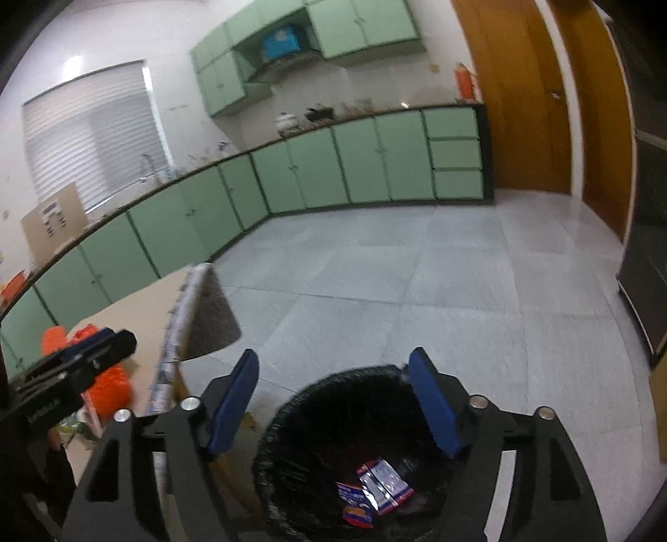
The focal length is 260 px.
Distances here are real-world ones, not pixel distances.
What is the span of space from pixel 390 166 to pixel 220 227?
4.988 feet

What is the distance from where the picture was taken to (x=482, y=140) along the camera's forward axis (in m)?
1.355

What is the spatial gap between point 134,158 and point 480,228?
2.911 meters

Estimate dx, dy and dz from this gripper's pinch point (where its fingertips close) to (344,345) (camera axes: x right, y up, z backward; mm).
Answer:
(38, -188, -786)

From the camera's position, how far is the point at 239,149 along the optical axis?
2.707m

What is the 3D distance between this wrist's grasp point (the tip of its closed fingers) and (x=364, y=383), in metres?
0.341

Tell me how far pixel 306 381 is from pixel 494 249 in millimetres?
1130

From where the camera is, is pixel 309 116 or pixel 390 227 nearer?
pixel 390 227

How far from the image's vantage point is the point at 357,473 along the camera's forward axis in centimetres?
47.6

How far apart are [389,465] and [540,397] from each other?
1.568ft

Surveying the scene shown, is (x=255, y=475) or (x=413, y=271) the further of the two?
(x=413, y=271)

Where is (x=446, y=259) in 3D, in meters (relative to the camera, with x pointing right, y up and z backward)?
(0.569, 0.127, -1.201)

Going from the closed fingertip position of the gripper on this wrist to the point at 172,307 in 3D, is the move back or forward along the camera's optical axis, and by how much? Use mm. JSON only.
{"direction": "forward", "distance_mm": 224}

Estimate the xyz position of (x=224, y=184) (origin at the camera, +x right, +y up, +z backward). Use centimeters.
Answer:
(-99.4, 91.3, -205.7)

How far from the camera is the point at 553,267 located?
90.6cm

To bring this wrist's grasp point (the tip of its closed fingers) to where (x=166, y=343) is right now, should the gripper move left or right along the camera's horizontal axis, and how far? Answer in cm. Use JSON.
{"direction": "left", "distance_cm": 22.4}

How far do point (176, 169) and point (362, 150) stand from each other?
1.858 metres

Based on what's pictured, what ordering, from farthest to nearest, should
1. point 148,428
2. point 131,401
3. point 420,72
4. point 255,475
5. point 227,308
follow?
point 420,72, point 227,308, point 255,475, point 131,401, point 148,428

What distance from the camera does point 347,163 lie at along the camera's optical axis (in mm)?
1933

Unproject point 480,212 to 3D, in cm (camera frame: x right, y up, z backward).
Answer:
(105.2, 52.0, -157.6)

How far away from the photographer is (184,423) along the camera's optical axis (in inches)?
2.68

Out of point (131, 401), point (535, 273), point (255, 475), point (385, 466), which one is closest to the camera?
point (131, 401)

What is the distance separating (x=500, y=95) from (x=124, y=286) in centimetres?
334.9

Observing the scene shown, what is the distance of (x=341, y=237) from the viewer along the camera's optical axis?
68.21 inches

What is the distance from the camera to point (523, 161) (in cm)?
164.6

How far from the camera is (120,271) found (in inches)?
51.57

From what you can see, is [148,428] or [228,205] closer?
[148,428]
